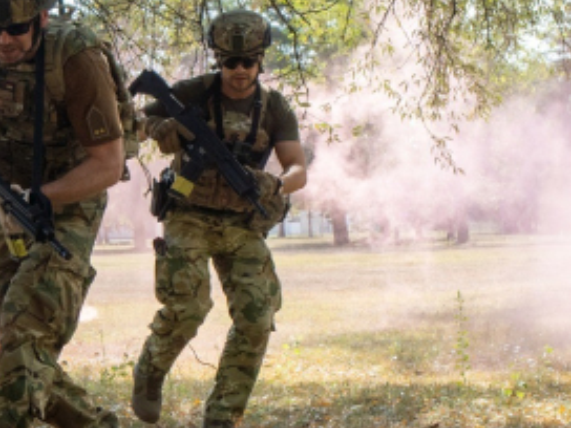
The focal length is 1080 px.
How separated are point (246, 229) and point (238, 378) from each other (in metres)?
0.82

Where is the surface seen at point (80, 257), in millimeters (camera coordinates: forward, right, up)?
(4442, -851, -179)

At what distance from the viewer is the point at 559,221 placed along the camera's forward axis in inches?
2181

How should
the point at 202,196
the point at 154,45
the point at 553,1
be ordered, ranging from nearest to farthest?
the point at 202,196 < the point at 154,45 < the point at 553,1

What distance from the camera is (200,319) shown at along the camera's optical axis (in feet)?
19.6

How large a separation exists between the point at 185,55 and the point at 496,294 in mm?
13679

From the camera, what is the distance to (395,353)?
12214 millimetres

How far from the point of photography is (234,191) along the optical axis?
593 cm

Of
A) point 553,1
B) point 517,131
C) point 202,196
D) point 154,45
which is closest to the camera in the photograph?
point 202,196

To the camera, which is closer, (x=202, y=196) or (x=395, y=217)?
(x=202, y=196)

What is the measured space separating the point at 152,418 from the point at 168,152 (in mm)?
1517

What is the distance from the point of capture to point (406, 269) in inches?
1169

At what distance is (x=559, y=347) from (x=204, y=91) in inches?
294

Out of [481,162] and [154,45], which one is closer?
[154,45]

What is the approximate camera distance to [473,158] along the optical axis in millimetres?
42451

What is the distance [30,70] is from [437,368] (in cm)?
724

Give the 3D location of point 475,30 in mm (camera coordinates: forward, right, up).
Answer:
(7412, 1245, 1220)

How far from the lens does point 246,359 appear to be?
19.6 feet

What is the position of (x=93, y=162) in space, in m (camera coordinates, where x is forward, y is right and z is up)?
(4.39, -0.79, 0.21)

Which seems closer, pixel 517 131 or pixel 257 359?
pixel 257 359

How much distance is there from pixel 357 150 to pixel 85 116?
34.3 meters

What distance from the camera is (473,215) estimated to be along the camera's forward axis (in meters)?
62.1

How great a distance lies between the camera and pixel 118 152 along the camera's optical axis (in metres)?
4.42
